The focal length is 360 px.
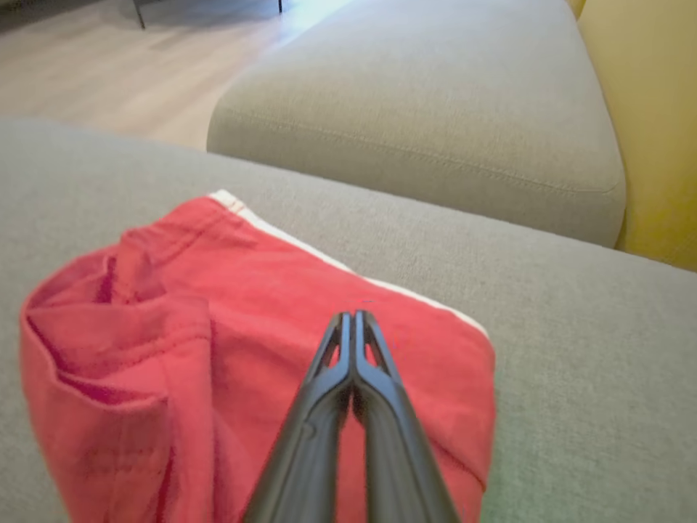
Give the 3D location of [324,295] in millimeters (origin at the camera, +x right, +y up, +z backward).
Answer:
(-13, -19, -202)

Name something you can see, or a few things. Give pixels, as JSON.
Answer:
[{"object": "red cloth", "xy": [208, 348]}]

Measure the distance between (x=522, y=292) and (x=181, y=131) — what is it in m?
1.255

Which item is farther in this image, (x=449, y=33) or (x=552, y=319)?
(x=449, y=33)

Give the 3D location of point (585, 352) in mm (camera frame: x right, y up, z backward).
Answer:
(121, -46, -178)

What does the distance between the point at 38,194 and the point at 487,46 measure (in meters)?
0.632

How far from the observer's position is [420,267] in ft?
0.737

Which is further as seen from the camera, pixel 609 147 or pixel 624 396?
pixel 609 147

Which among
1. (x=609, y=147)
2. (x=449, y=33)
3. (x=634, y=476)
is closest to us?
(x=634, y=476)

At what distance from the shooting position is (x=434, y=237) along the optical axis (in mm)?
248

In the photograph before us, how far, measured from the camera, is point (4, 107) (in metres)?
1.387

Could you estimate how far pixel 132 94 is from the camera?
1.417 m

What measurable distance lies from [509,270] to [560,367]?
2.72 inches

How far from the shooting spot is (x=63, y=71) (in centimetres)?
163.6

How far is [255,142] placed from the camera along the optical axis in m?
0.475

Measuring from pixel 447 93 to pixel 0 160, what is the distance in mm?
491

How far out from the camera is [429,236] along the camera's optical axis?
0.248m

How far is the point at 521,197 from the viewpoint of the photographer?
411mm
